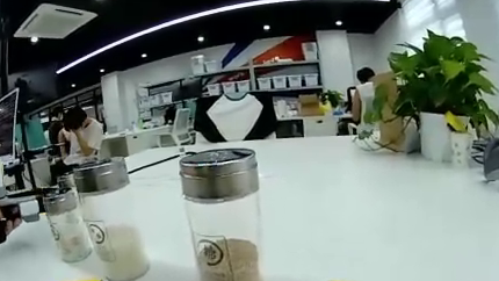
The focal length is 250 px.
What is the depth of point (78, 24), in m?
2.531
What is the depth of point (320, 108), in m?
2.556
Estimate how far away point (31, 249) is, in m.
0.299
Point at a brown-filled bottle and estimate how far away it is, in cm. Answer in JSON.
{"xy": [223, 228], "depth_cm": 15.8}
